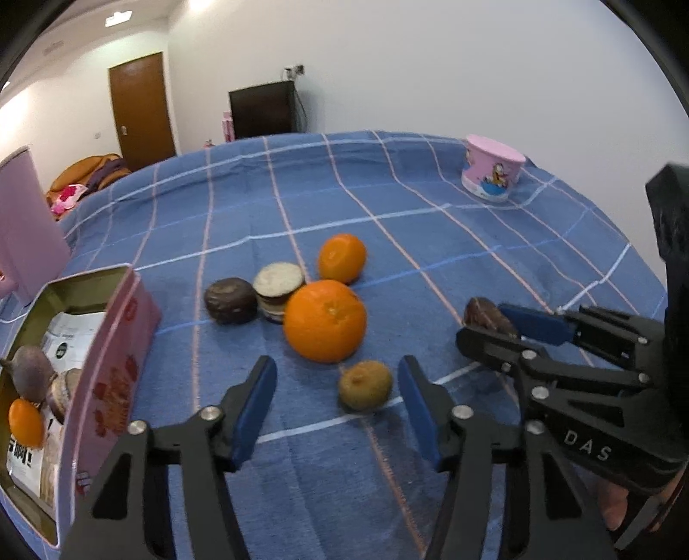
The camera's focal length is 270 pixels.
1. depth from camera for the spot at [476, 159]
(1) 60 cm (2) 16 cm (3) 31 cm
3
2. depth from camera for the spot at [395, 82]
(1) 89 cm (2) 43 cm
1
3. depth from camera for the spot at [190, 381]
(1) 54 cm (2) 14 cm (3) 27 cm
2
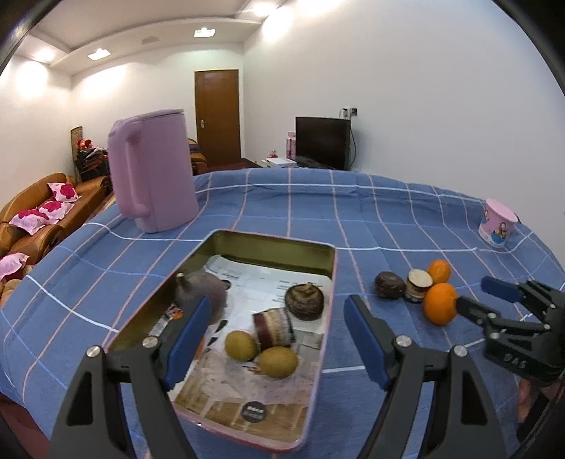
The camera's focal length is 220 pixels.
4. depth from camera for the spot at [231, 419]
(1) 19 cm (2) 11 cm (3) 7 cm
2
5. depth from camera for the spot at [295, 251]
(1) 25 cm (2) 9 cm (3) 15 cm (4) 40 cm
1
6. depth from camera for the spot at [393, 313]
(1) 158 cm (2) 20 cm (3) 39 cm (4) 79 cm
2
